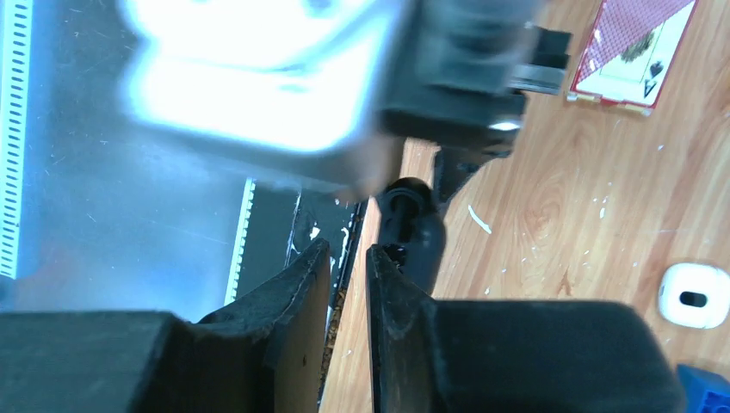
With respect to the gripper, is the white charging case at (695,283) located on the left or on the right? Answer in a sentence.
The answer is right.
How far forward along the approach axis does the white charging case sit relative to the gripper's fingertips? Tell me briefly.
6.1 centimetres ahead.
